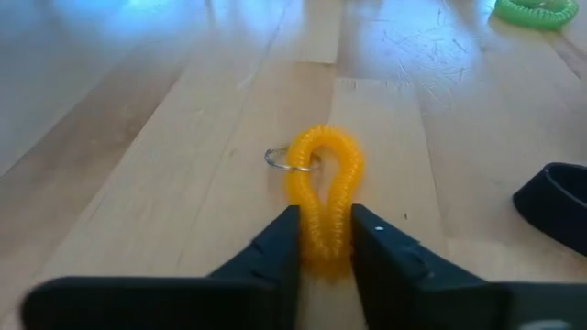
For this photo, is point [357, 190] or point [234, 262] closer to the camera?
point [234, 262]
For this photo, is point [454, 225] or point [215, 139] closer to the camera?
point [454, 225]
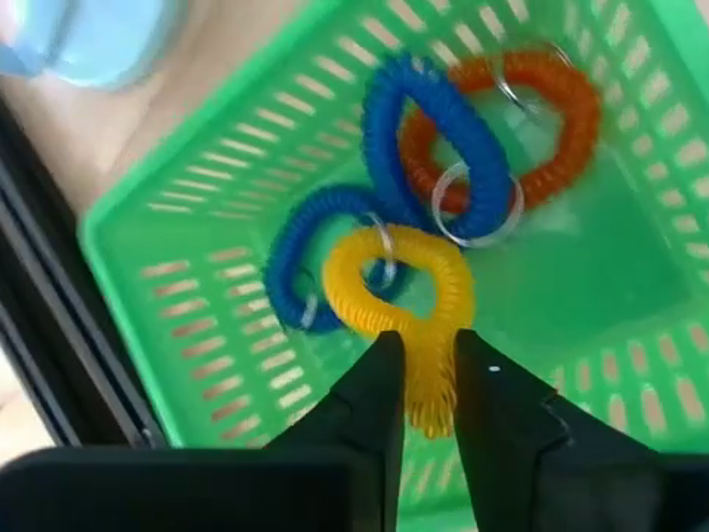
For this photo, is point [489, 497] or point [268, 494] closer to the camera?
point [268, 494]
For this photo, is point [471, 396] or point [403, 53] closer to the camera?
point [471, 396]
